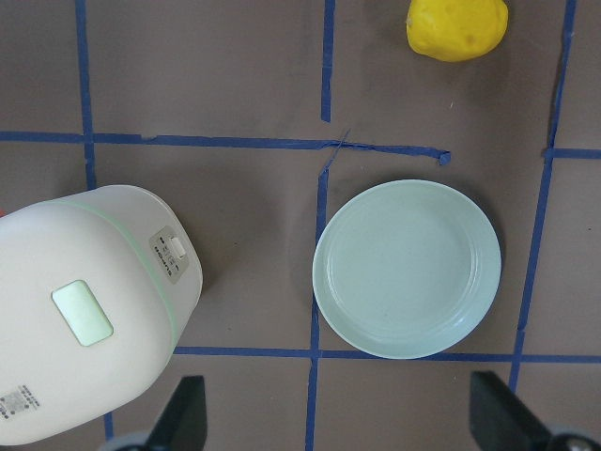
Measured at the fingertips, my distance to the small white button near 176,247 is 27.0 centimeters.
